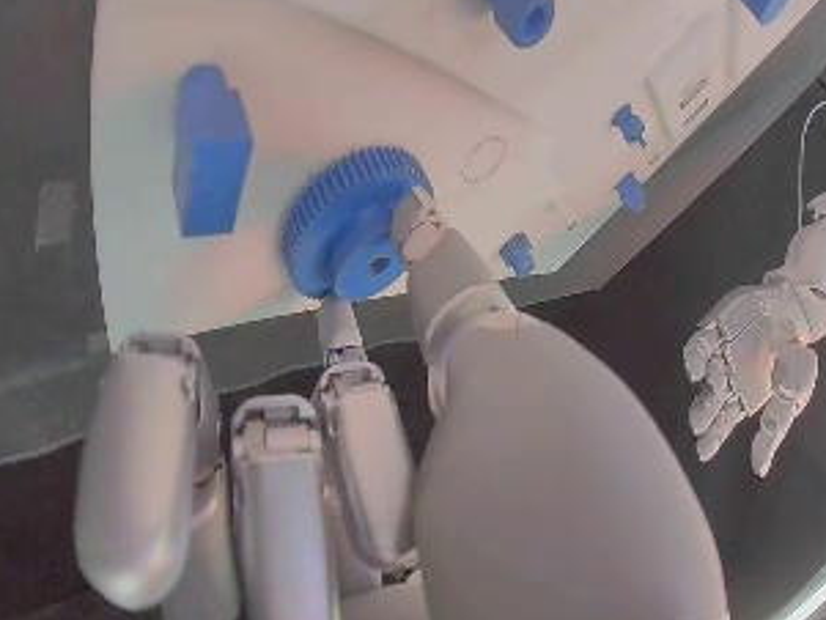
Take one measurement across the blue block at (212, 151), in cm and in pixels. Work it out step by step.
True span ≈ 3.1 cm
Edge pixels: (212, 67), (212, 234)
Span in pixels = 234 − 67 = 167 px
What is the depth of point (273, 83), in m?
0.079
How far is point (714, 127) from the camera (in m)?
0.310
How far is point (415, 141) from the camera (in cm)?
12.9
